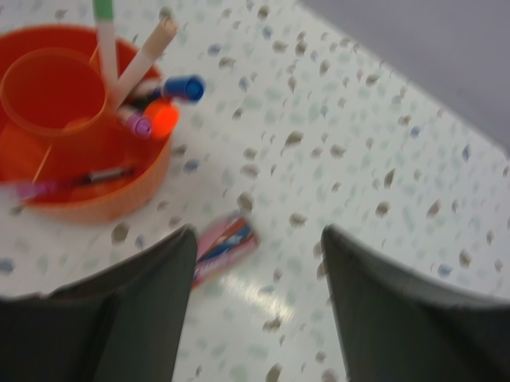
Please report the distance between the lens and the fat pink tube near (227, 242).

Around 11.1 inches.

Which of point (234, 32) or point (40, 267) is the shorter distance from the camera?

Point (40, 267).

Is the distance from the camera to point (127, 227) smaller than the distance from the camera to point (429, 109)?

Yes.

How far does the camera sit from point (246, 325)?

Around 12.2 inches.

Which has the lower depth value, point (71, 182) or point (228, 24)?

Point (71, 182).

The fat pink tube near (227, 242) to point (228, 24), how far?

Around 11.4 inches.

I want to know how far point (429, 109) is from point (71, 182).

Around 18.4 inches.

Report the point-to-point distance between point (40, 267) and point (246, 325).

Around 7.7 inches.

